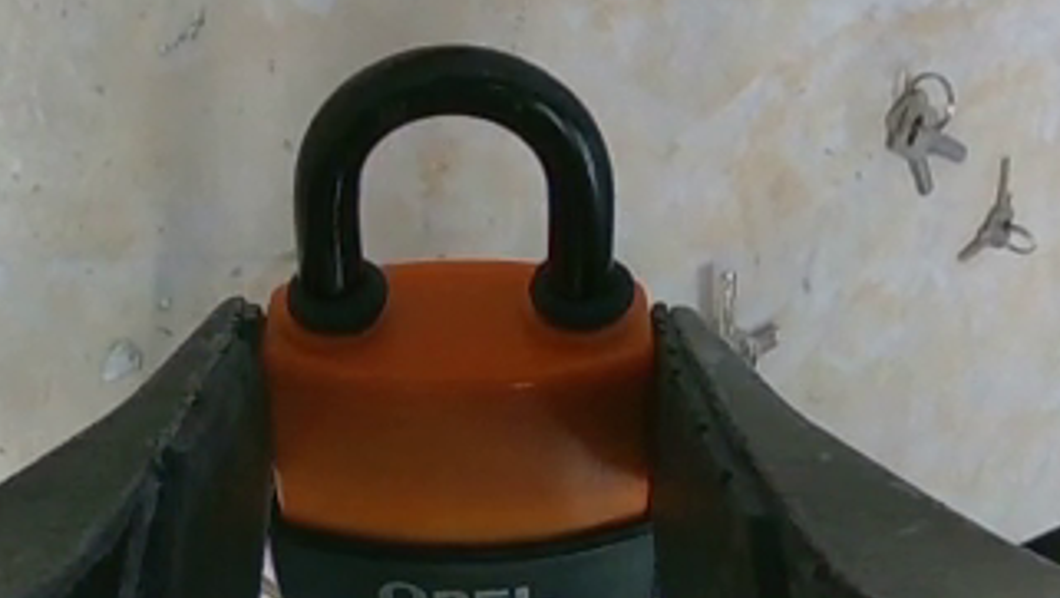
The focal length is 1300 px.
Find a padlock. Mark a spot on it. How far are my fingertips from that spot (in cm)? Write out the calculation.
Where the fingertips would meet: at (467, 340), depth ≈ 14.9 cm
Padlock: at (460, 404), depth ≈ 12.7 cm
Ahead = object depth - fingertip depth = 12.7 - 14.9 = -2.2 cm
Right of the fingertips ≈ -0.1 cm
Down from the fingertips ≈ 0.4 cm
Total distance = √(ahead² + right² + down²) = √((-2.2)² + (-0.1)² + 0.4²) = 2.2 cm
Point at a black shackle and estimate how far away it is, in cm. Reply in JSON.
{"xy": [447, 80], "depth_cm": 12.1}
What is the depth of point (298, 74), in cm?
26.7
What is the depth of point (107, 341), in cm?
25.0
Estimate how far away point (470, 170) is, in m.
0.304
